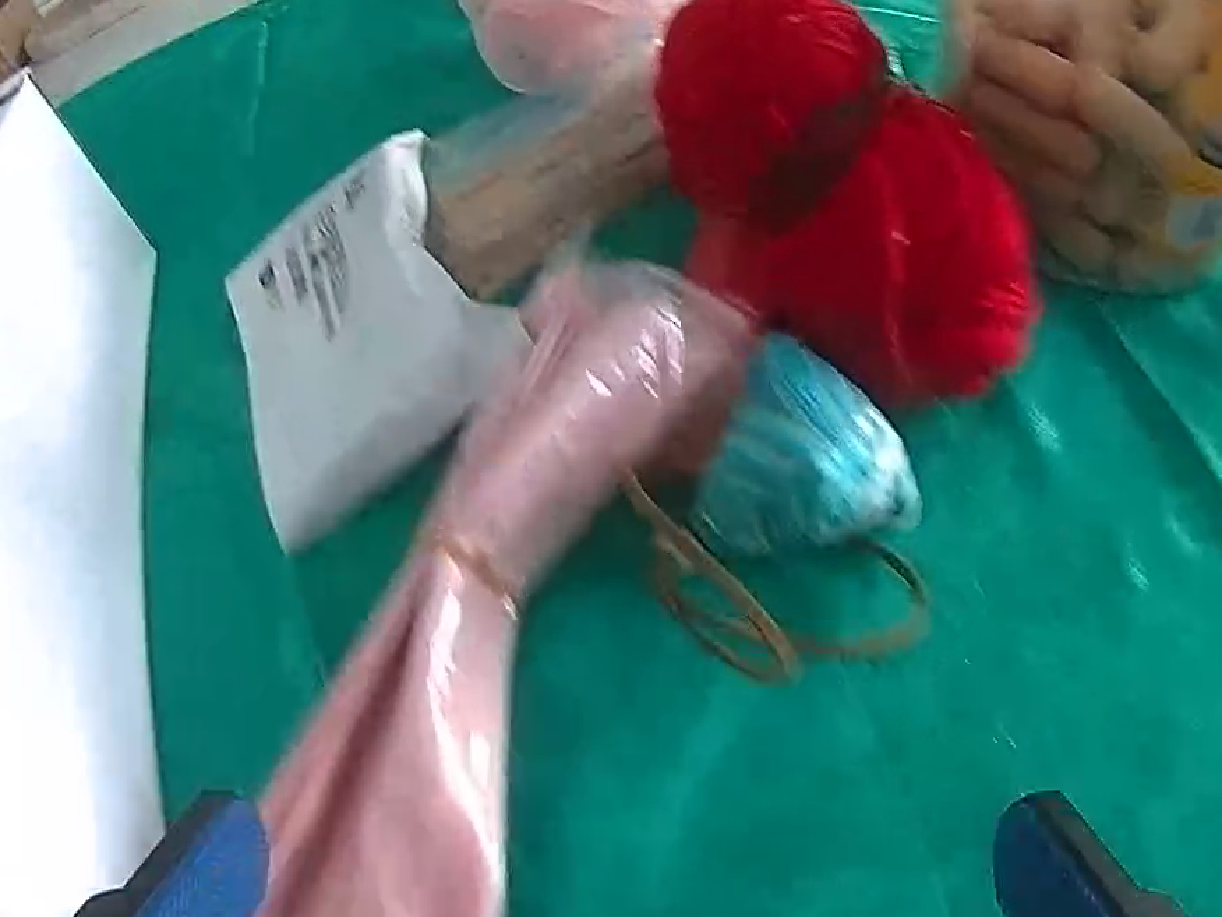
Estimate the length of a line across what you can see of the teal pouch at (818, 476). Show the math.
Real size ≈ 3.5 cm
Opposite edges: (782, 554), (859, 390)
Apparent size = √((859 − 782)² + (554 − 390)²) = 181 px
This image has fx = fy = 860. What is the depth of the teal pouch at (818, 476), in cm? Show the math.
Depth = focal length × real size ÷ apparent size = 860 × 3.5 ÷ 181 = 16.6 cm
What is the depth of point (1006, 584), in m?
0.168
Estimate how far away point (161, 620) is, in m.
0.196
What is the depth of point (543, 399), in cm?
15.8
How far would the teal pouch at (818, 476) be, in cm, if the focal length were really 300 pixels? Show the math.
Depth = focal length × real size ÷ apparent size = 300 × 3.5 ÷ 181 = 5.8 cm
